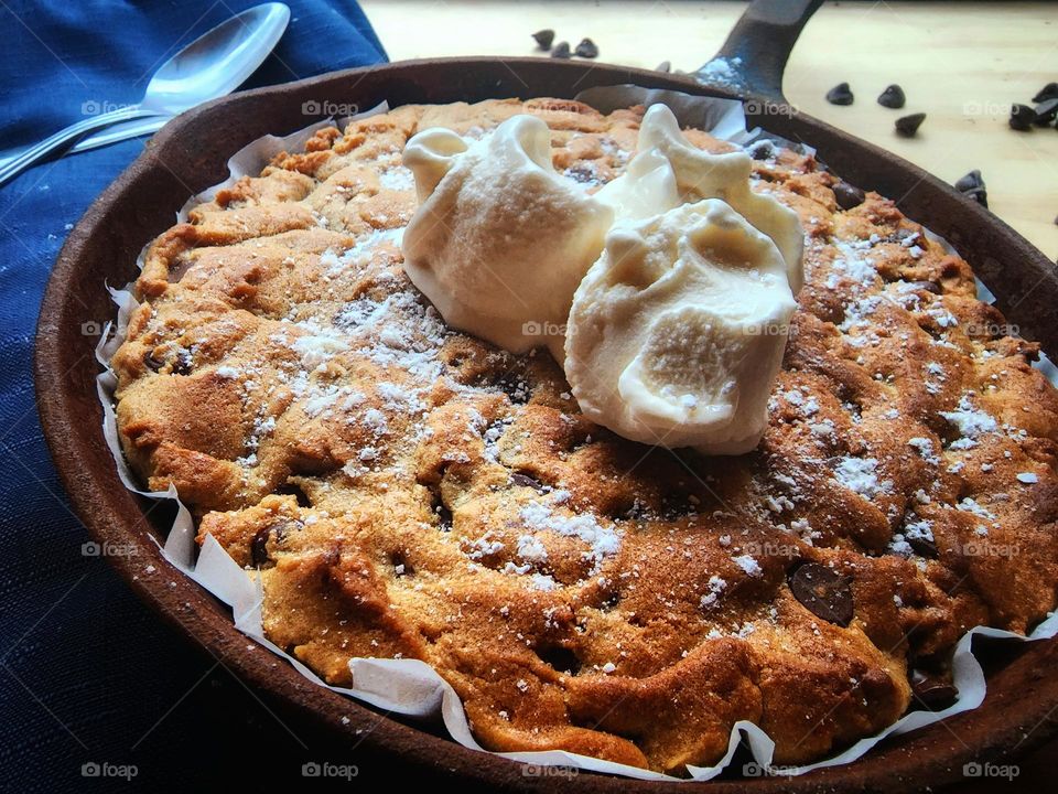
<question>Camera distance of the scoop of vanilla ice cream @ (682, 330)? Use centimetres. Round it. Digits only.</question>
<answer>20</answer>
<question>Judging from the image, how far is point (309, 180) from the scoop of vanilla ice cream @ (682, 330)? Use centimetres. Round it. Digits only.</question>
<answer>11</answer>
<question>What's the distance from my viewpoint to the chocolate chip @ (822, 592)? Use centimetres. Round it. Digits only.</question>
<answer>20</answer>
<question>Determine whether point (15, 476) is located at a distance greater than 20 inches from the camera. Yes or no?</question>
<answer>No</answer>
